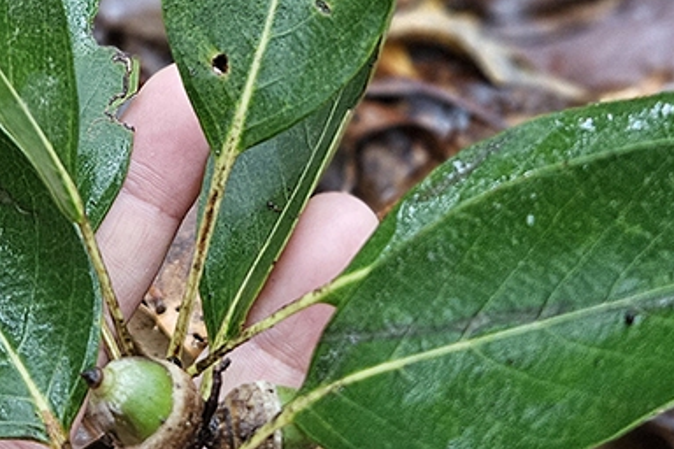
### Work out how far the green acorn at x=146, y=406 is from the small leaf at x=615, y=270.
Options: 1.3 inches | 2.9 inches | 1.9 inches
2.9 inches

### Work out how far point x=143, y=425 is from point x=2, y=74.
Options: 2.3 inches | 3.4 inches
2.3 inches

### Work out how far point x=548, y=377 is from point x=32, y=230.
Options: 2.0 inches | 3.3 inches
3.3 inches

